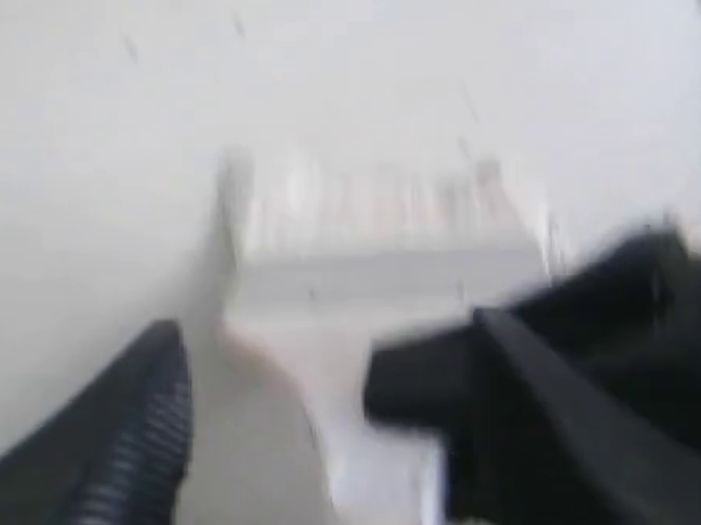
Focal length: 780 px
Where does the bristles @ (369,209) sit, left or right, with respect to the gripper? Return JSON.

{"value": "right"}

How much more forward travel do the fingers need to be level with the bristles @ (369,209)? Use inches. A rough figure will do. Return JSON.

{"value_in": 6}

